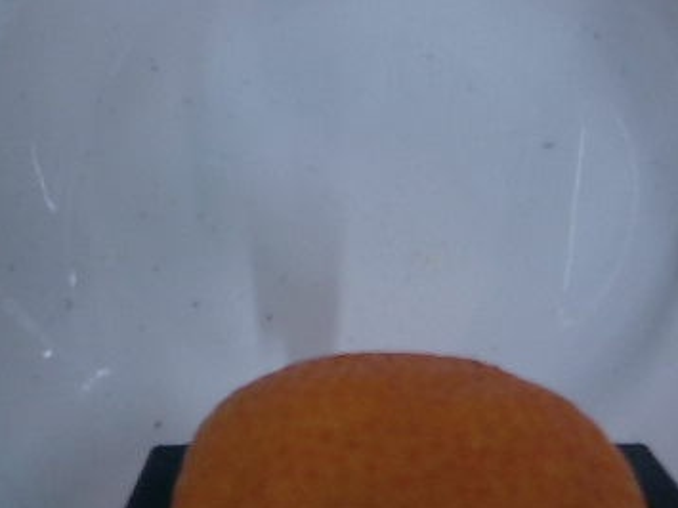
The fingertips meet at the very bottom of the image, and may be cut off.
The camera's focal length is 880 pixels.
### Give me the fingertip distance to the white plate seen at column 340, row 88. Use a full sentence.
The white plate seen at column 340, row 88 sits 7.4 cm from the gripper's fingertips.

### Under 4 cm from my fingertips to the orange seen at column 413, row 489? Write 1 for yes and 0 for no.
0

